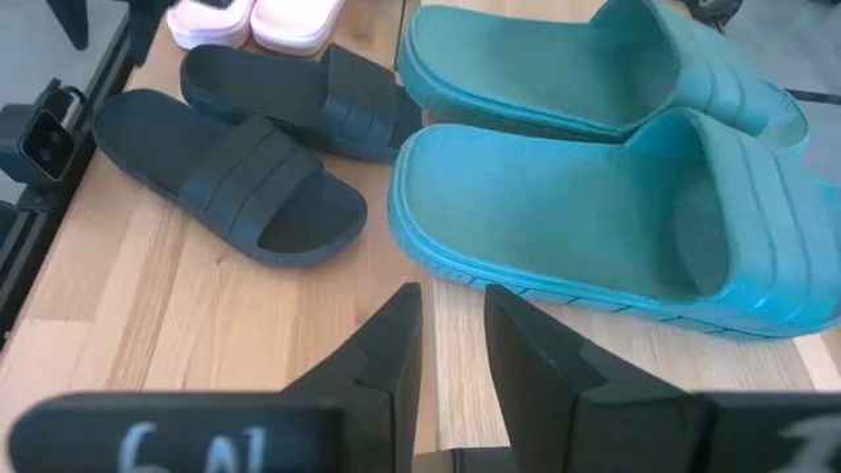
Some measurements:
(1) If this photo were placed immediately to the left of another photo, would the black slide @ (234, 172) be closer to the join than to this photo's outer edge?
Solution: No
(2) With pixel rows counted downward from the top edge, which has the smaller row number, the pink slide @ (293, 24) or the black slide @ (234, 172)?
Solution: The pink slide
